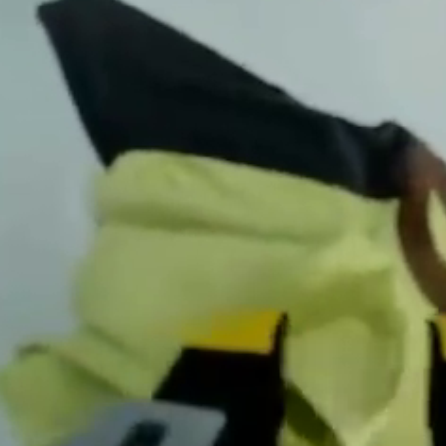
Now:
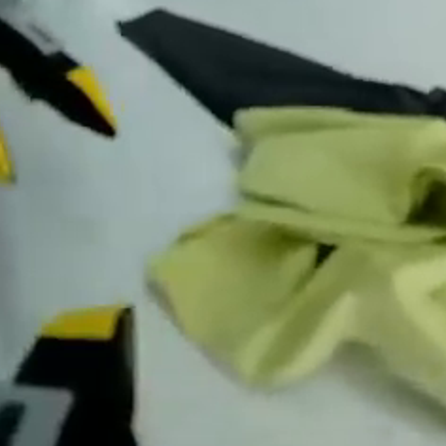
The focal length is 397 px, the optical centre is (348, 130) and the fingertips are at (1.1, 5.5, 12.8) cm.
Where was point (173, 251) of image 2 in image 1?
[20, 362]
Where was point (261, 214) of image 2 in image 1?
[89, 357]
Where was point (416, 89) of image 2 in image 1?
[358, 123]
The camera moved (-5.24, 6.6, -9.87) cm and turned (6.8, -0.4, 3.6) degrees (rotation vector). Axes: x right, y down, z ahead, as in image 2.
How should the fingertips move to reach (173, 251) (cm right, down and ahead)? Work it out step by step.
Match in image 1: (20, 362)
Lens distortion: too large to triangulate
Depth ≈ 20.3 cm
Right of the camera ≈ -10.0 cm
Down from the camera ≈ 6.9 cm
Offset = (right, down, depth) − fingertips = (-10.0, 6.9, 20.3) − (1.1, 5.5, 12.8) = (-11.1, 1.4, 7.5) cm
Would the fingertips close on that exact spot? no
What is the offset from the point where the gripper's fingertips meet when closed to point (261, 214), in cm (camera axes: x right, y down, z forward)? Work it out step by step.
Match in image 1: (89, 357)
Lens distortion: too large to triangulate
Depth ≈ 20.3 cm
Right of the camera ≈ -4.6 cm
Down from the camera ≈ 4.5 cm
Offset = (right, down, depth) − fingertips = (-4.6, 4.5, 20.3) − (1.1, 5.5, 12.8) = (-5.7, -1.0, 7.5) cm
Would the fingertips close on that exact spot? no
